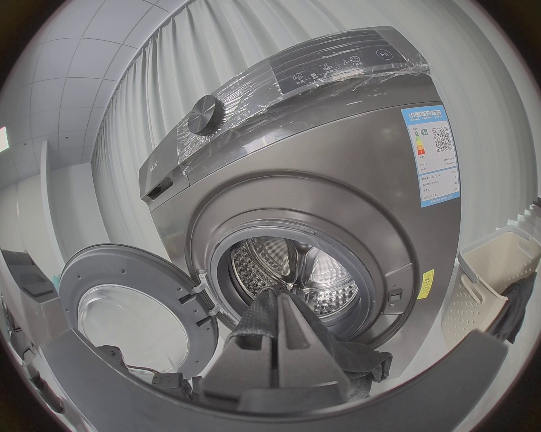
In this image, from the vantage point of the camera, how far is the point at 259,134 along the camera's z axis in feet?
0.54

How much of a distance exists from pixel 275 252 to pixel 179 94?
48.18 inches

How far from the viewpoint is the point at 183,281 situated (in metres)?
0.29

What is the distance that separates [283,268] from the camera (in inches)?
23.34

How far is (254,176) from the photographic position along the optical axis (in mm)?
191

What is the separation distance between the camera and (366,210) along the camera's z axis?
156mm

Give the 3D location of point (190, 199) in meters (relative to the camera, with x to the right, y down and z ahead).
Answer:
(-0.147, -0.028, 0.244)

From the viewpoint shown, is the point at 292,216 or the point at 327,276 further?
the point at 327,276

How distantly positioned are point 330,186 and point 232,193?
0.459ft

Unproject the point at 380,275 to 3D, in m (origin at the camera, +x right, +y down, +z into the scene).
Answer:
(0.157, 0.088, 0.173)

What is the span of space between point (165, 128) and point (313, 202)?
1233mm

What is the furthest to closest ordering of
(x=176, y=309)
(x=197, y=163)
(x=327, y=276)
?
(x=327, y=276) → (x=176, y=309) → (x=197, y=163)

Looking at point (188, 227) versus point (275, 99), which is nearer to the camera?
point (275, 99)

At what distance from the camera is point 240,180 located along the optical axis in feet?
0.66

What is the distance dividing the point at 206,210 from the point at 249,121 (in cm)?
16.6

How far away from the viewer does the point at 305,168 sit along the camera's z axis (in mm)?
163

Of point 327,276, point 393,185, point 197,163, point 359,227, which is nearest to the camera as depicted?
point 393,185

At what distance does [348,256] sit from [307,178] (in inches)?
4.57

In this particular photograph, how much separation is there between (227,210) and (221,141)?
4.21 inches

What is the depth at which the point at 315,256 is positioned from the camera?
20.48 inches

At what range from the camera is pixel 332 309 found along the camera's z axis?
334 mm

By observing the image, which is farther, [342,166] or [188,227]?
[188,227]

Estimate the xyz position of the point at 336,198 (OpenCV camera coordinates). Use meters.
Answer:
(0.078, -0.020, 0.166)
